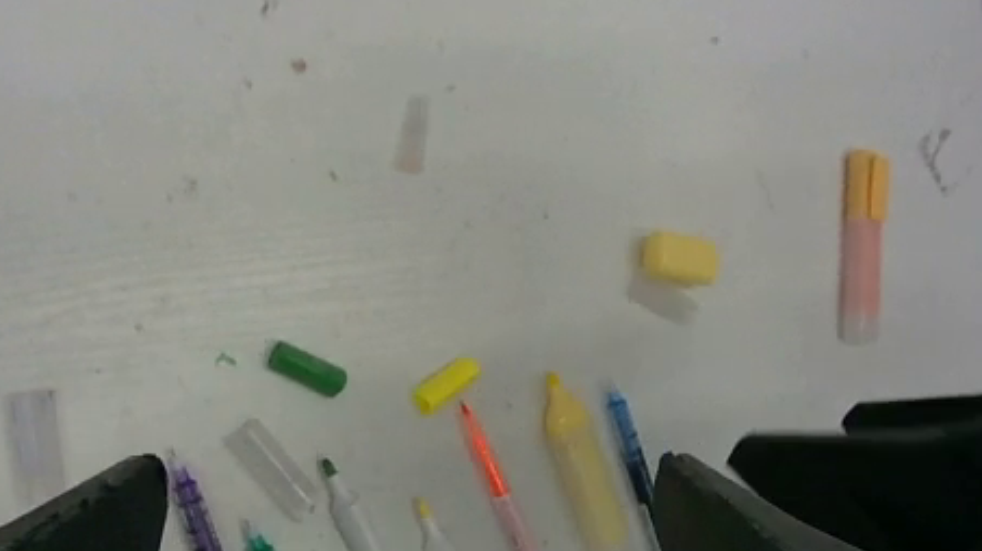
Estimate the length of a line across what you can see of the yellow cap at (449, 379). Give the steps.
Actual size ≈ 3.3 cm
Edges: (417, 404), (476, 360)
Apparent size = √((476 - 417)² + (404 - 360)²) = 74 px
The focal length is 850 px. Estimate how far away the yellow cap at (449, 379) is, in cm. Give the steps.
Distance from the camera = focal length × actual size / apparent size = 850 × 3.3 / 74 = 37.9 cm
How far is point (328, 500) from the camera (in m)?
0.344
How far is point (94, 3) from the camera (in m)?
0.314
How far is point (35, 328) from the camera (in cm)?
29.7
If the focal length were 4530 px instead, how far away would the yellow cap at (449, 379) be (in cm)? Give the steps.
Distance from the camera = focal length × actual size / apparent size = 4530 × 3.3 / 74 = 202.0 cm
